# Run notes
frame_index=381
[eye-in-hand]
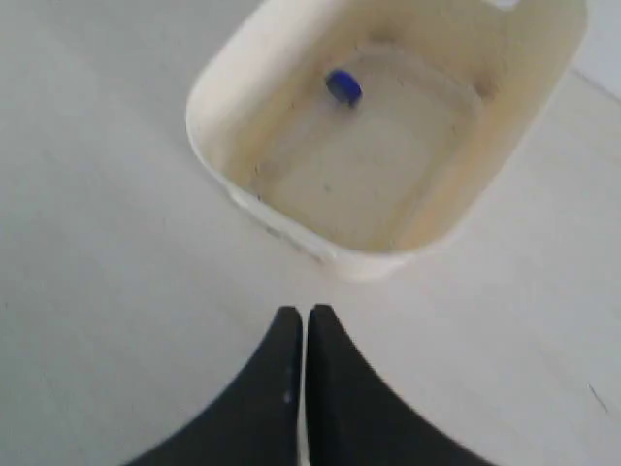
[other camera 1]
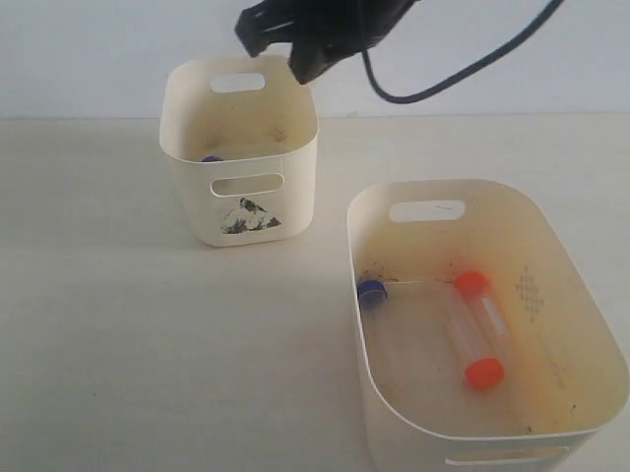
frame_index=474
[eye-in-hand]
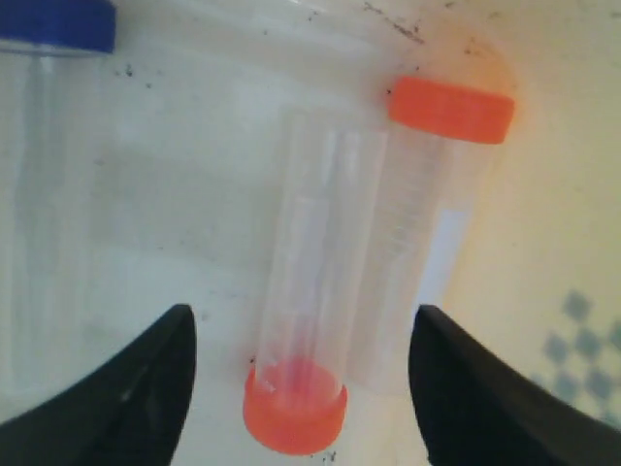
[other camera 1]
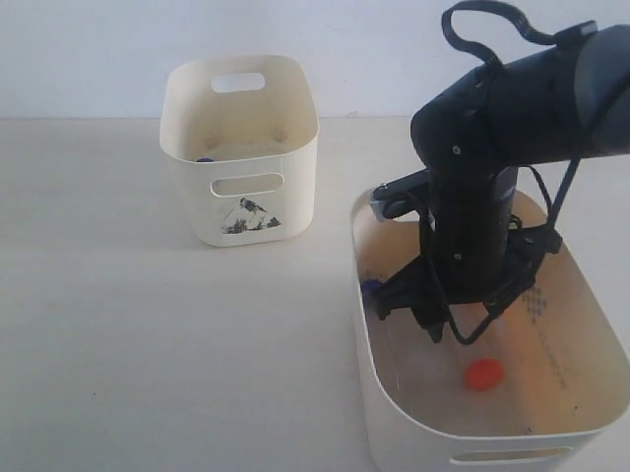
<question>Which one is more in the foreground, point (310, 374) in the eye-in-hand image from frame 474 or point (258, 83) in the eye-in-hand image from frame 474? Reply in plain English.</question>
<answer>point (258, 83) in the eye-in-hand image from frame 474</answer>
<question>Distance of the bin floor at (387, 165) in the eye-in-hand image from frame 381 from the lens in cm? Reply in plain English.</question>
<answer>40.9 cm, roughly.</answer>
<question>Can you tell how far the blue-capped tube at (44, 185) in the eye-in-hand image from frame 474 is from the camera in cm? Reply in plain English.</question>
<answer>Close to 14.2 cm.</answer>
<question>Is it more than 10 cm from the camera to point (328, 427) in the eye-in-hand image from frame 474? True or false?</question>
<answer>true</answer>
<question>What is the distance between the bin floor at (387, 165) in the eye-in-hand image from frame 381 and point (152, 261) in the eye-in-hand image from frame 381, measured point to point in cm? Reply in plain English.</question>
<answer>I'd say 21.2 cm.</answer>
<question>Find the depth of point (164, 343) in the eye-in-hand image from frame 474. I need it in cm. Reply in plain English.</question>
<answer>It's about 9.4 cm away.</answer>
